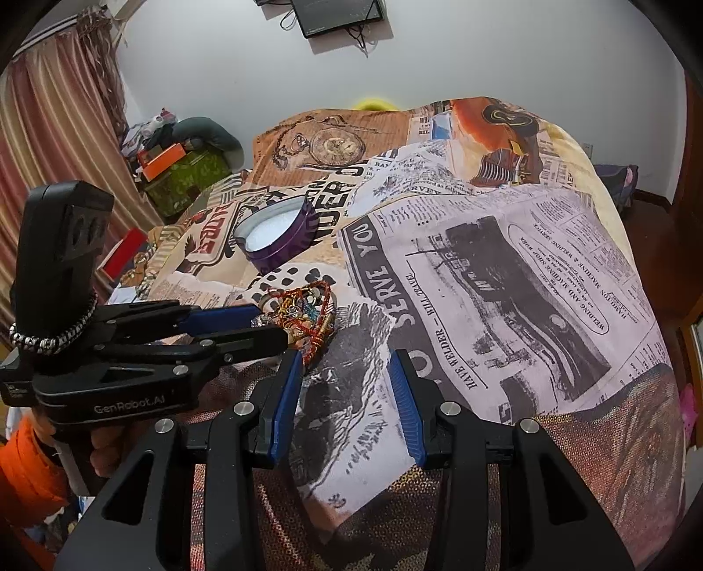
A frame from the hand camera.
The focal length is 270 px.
Question: From where this photo was taken, how far away is the spot at pixel (x=347, y=68)? In inches, please. Tell me briefly.
Answer: That's 40.6 inches.

Question: In this image, is the spot at pixel (x=347, y=499) over 1 inch away from the camera?
Answer: Yes

Question: Looking at this photo, what's the depth of the spot at pixel (x=206, y=162)? In inches, please. Tell me briefly.
Answer: I'd say 56.8 inches.

Question: I'd like to know how much farther the spot at pixel (x=349, y=296) is than the spot at pixel (x=505, y=373) from where the camera is. In inches, please. Tell me briefly.
Answer: Depth difference is 2.7 inches.

